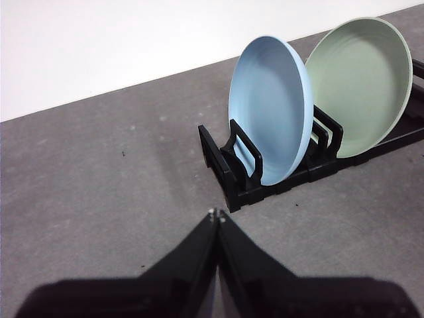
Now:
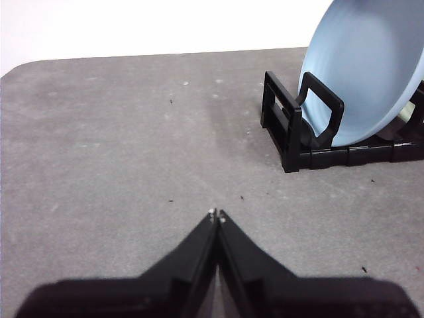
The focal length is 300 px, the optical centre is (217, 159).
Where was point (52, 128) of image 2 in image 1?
[22, 211]
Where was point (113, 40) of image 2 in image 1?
[52, 92]
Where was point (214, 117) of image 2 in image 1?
[164, 164]
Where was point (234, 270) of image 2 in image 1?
on the gripper
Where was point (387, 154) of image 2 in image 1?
[305, 177]
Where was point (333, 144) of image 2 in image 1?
[262, 183]
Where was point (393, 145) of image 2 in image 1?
[308, 170]
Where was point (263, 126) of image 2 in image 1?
[208, 166]
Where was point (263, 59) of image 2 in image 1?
[199, 83]
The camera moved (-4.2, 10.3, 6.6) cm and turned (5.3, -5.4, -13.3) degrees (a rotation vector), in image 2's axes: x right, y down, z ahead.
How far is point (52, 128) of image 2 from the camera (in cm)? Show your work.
Match in image 1: (22, 211)
Lens distortion: small
Without the rotation = (22, 211) rotated by (-5.3, 5.4, 13.3) degrees = (48, 195)
Parallax in y = 195 - 128 = 67 px
Pixels from centre = 195 - 159 = 36 px
Depth = (focal length * move down - pixels from centre * move ahead) / parallax = (300 * 10.3 - 36 * 6.6) / 67 = (3090 - 237.6) / 67 = 2852.4 / 67 = 42.6 cm
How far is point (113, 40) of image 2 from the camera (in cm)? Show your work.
Match in image 1: (52, 92)
Lens distortion: small
Without the rotation = (52, 92) rotated by (-5.3, 5.4, 13.3) degrees = (105, 92)
Parallax in y = 92 - 40 = 52 px
Pixels from centre = 92 - 159 = -67 px
Depth = (focal length * move down - pixels from centre * move ahead) / parallax = (300 * 10.3 - (-67) * 6.6) / 52 = (3090 - (-442.2)) / 52 = 3532.2 / 52 = 67.9 cm
